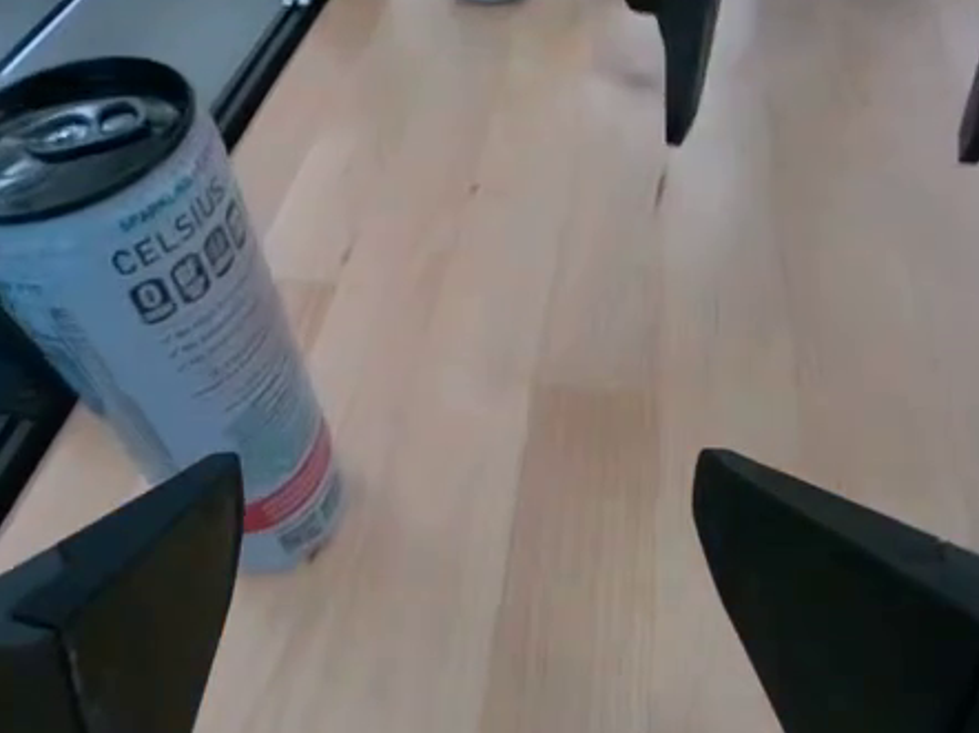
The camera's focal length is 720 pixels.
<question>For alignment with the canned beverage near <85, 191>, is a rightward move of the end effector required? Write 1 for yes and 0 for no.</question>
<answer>0</answer>
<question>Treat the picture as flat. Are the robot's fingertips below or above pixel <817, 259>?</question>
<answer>below</answer>
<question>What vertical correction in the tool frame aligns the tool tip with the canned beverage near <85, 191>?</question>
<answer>39 mm up</answer>
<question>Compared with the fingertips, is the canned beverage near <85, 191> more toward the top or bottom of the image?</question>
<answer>top</answer>
